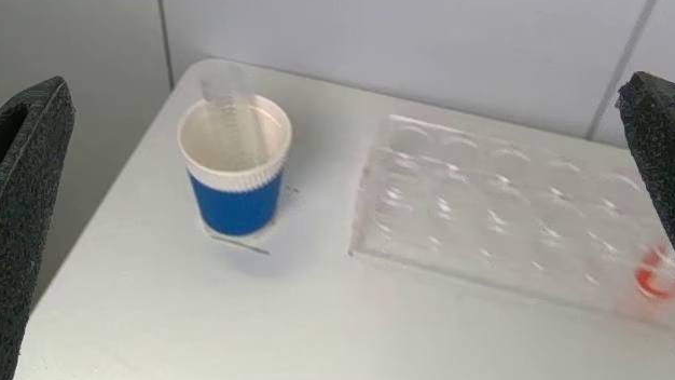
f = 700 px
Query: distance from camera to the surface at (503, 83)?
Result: The surface at (503, 83) is at a depth of 613 mm.
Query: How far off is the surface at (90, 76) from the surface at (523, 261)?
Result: Measured in 3D, the distance from the surface at (523, 261) to the surface at (90, 76) is 499 mm.
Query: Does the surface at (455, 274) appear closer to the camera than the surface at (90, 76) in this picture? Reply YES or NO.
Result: YES
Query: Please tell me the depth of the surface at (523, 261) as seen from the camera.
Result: The photo places the surface at (523, 261) at a depth of 536 mm.
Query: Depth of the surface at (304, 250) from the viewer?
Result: Measured from the camera, the surface at (304, 250) is 549 mm away.
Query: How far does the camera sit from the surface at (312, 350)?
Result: The distance between the lens and the surface at (312, 350) is 494 mm.
